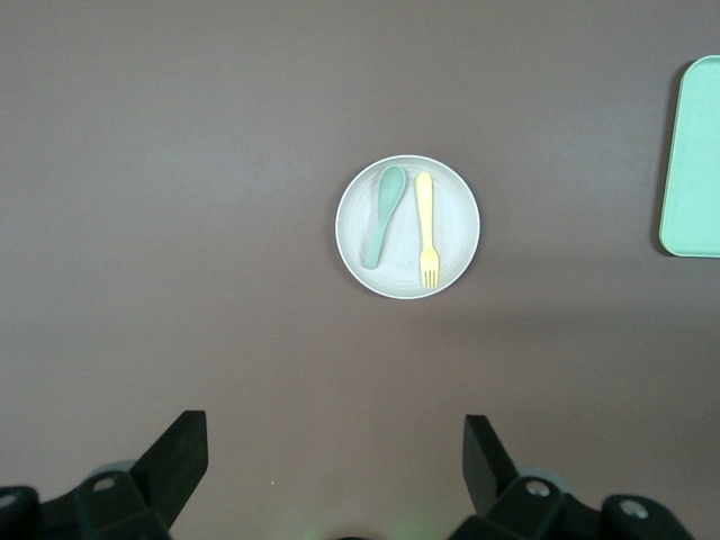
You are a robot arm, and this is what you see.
How much distance separates the camera from the spot at pixel (155, 452) in inches?
=> approx. 5 inches
How far is the spot at pixel (167, 405) from where the picture was taken in inches?
=> approx. 27 inches
From the camera's point of view, is the spot at pixel (525, 366) more than 12 inches away? Write 1 for yes and 0 for no.
=> 1
Depth reading at the spot at pixel (568, 449) in inches?
=> approx. 26 inches
